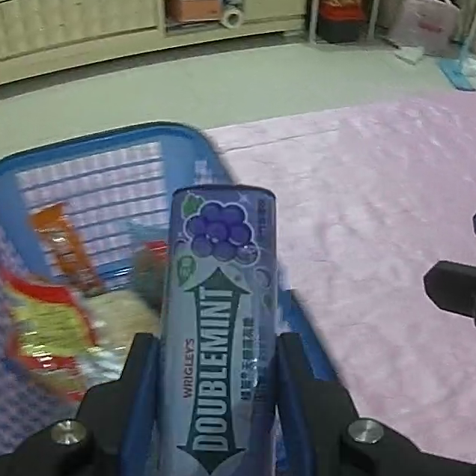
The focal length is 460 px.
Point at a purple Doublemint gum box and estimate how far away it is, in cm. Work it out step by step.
Location: (224, 322)
Edges: (160, 333), (275, 343)
Apparent size = √((275 − 160)² + (343 − 333)²) = 115 px
Actual size ≈ 2.7 cm
Depth = focal length × actual size / apparent size = 460 × 2.7 / 115 = 10.8 cm
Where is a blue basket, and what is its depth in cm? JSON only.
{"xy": [87, 153], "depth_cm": 31.7}
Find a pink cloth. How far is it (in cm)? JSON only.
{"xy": [394, 209], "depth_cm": 43.4}
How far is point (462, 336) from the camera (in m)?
0.330
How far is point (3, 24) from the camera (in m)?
1.276
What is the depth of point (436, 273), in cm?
14.0
